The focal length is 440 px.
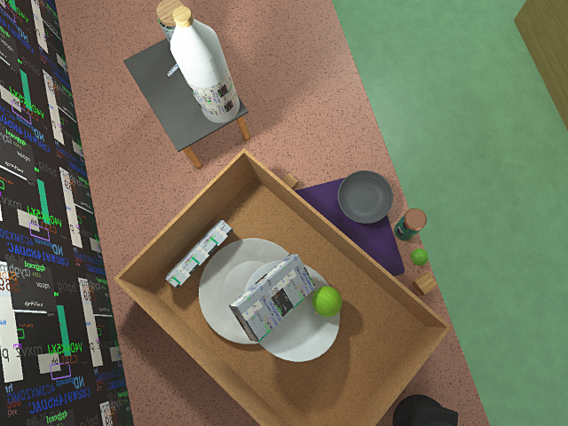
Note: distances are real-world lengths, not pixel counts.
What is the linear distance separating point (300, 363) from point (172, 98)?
696mm

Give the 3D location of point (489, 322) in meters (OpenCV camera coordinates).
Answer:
(0.853, 0.456, 1.761)

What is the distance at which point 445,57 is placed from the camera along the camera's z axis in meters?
2.082

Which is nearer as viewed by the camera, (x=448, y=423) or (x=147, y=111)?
(x=448, y=423)

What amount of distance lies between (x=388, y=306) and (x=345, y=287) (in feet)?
0.377

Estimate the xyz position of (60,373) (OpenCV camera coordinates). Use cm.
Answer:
(-41.5, 30.0, 85.3)

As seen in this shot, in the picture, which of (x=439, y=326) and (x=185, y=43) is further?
(x=439, y=326)

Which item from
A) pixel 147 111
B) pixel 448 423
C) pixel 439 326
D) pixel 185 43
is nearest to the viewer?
pixel 185 43

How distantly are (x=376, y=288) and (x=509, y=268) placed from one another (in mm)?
1038

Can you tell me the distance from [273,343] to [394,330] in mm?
307

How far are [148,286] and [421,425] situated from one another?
0.707m

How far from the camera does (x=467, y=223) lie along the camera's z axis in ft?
6.140

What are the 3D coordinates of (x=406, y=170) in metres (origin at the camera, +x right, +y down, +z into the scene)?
(0.554, -0.191, 1.951)

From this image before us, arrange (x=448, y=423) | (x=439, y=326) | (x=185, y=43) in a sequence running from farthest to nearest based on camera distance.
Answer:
1. (x=439, y=326)
2. (x=448, y=423)
3. (x=185, y=43)

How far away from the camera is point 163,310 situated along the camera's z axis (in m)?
1.032

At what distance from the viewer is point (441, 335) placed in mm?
882

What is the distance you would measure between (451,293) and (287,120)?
3.571ft

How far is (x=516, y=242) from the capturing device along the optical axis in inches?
72.24

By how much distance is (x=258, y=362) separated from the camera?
105.6 centimetres

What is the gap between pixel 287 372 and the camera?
3.429 feet

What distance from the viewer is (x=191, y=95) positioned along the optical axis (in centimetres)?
105.2

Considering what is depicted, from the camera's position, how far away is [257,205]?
115.5 centimetres
